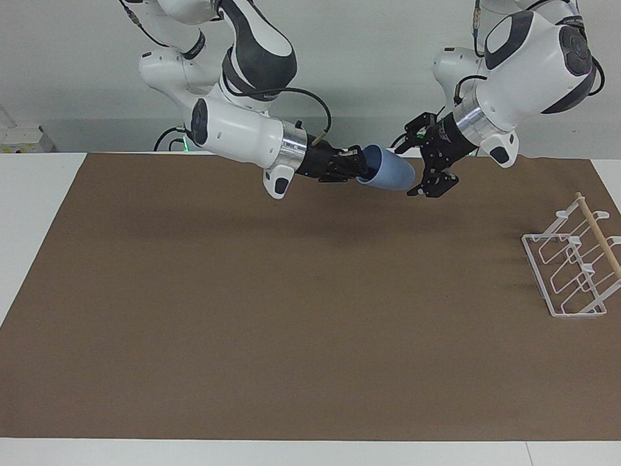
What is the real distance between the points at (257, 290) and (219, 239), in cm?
18.7
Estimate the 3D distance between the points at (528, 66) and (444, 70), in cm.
66.6
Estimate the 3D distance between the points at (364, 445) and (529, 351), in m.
0.42
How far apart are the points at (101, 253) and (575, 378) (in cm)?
115.7
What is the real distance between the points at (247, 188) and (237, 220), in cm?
12.3
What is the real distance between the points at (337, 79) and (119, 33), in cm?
88.0
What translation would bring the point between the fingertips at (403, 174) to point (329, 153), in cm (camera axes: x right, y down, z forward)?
-14.5, -2.8, -6.6
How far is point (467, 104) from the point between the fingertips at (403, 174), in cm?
20.1
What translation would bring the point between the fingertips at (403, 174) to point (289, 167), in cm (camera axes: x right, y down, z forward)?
-21.3, 0.3, -9.7
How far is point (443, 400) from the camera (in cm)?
82.6
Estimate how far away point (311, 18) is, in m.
1.51
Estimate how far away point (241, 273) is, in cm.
99.3
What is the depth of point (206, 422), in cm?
79.4
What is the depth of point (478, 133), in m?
0.61
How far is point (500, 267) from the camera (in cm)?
101.5
